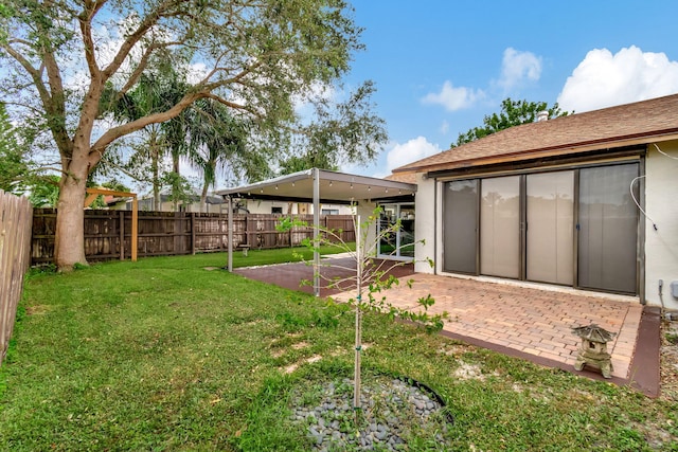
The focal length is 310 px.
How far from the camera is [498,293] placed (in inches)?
245

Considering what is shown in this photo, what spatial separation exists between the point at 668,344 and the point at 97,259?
1409 cm

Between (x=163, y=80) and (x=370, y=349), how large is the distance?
43.7 feet

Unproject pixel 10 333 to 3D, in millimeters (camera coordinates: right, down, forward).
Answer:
(-3978, 1307, 3715)

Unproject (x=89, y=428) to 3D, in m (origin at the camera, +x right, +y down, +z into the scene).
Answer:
(-1.82, 1.47, 2.24)

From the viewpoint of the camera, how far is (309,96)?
9.94 metres

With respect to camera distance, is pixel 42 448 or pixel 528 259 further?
pixel 528 259

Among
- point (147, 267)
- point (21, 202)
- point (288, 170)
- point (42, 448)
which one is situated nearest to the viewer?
point (42, 448)

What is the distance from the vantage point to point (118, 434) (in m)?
2.17

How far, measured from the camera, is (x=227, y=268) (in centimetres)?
964

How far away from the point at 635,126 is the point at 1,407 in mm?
9453

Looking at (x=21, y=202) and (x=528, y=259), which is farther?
(x=528, y=259)

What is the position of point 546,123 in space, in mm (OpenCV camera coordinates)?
(6099, -3026, 9047)

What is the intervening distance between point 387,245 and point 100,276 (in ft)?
29.4

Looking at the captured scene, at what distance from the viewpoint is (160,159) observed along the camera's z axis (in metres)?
11.1

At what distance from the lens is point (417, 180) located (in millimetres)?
8938

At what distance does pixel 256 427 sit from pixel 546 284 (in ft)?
21.4

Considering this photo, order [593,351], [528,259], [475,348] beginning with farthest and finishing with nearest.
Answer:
1. [528,259]
2. [475,348]
3. [593,351]

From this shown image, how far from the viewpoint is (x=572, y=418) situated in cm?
236

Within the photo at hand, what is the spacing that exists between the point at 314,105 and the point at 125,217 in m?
7.89

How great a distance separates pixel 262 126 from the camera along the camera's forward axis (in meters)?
9.80

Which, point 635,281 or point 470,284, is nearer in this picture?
point 635,281

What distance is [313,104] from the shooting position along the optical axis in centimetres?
1054
